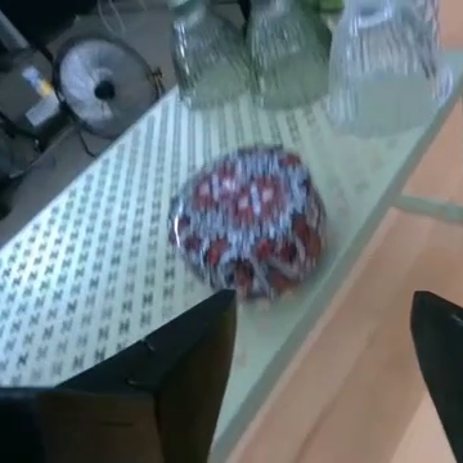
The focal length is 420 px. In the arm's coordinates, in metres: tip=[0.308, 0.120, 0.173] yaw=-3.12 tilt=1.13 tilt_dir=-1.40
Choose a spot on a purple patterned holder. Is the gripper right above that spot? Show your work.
Purple patterned holder: pixel (248, 238)
Going straight down, the gripper lands: below the picture
Error right in the picture ≈ -0.027 m
Error up in the picture ≈ 0.042 m
Picture right, in the arm's axes = (cos(yaw), sin(yaw)) = (cos(-3.12), sin(-3.12)) = (-1.000, -0.022)
Picture up, in the arm's axes = (-sin(yaw), cos(yaw)) = (0.022, -1.000)
Move = error right × picture right + error up × picture up = -0.027 × (-1.000, -0.022) + 0.042 × (0.022, -1.000) = (0.028, -0.041) m
Target = tip + move = (0.308, 0.120) + (0.028, -0.041) = (0.336, 0.079) m
Distance to move = √(0.028² + (-0.041)²) = 0.050 m
Lined up (within 0.02 m)? 0.050 ≥ 0.02, so no
